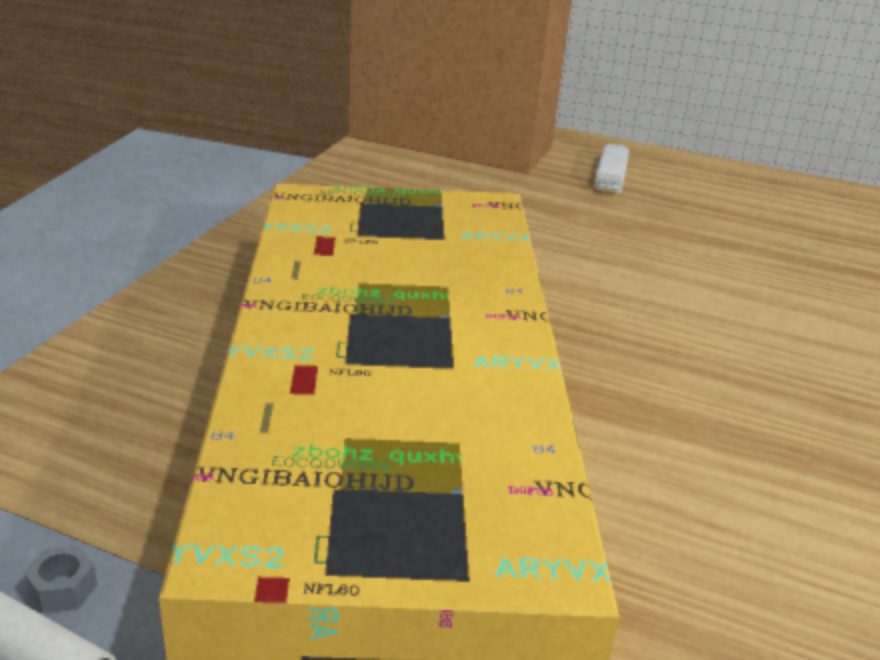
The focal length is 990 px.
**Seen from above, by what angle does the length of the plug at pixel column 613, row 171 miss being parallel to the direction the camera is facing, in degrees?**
Approximately 10°

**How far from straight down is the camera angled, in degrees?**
Approximately 59°

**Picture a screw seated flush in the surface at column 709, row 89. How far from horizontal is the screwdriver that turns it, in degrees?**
Approximately 0°

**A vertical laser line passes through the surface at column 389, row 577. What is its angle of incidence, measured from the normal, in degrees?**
Approximately 0°

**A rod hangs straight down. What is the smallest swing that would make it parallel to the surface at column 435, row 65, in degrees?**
Approximately 0°

